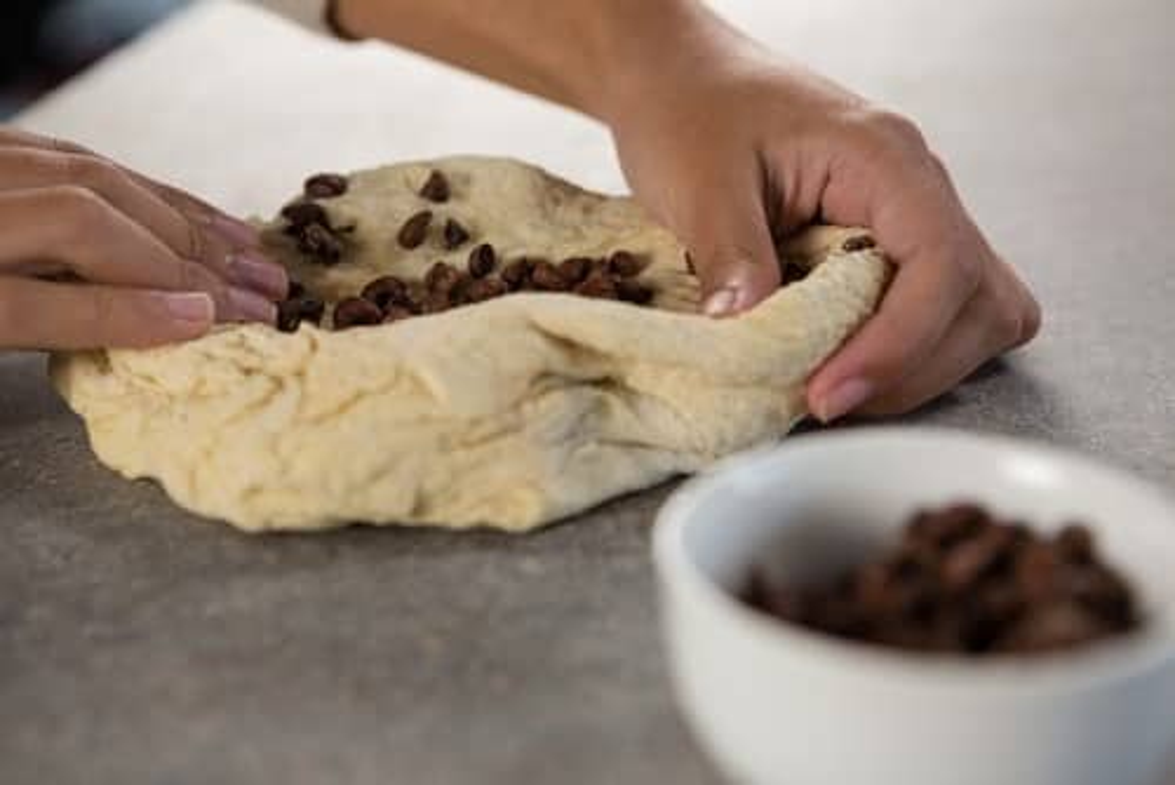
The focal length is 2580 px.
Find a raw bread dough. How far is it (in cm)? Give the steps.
Position in the image: (468, 370)
Edge pixels: (88, 426), (877, 299)
Span in pixels = √((877 - 88)² + (426 - 299)²) = 799 px
True span ≈ 21.4 cm
Distance from the camera = focal length · true span / span in pixels = 2580 · 21.4 / 799 = 69.1 cm
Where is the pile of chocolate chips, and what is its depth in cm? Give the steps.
Position in the image: (964, 588)
Edge pixels: (743, 598), (1129, 588)
Span in pixels = √((1129 - 743)² + (598 - 588)²) = 386 px
True span ≈ 8.3 cm
Distance from the camera = focal length · true span / span in pixels = 2580 · 8.3 / 386 = 55.5 cm
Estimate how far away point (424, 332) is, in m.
0.685
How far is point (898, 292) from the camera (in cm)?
72.9
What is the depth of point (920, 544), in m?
0.566
